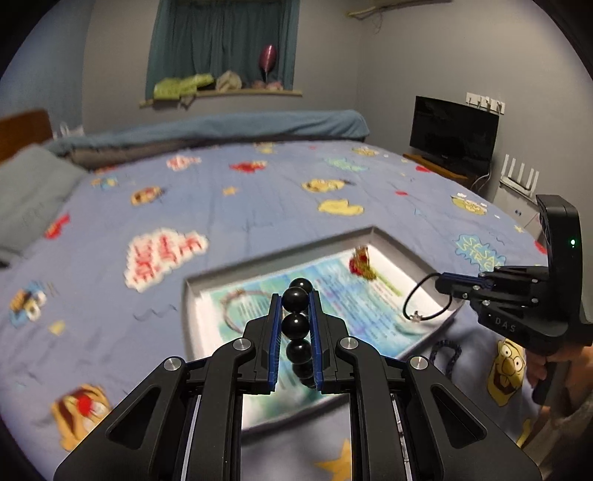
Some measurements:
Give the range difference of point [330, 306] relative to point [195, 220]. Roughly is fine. -0.16m
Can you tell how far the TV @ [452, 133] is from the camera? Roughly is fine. 1.16m
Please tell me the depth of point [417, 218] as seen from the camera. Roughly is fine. 0.46m
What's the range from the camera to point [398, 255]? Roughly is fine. 0.31m
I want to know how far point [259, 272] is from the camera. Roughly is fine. 0.30m
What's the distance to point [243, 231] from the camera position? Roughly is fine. 0.40m
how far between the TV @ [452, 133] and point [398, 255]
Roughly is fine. 1.48m
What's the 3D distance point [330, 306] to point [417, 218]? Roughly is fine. 0.33m
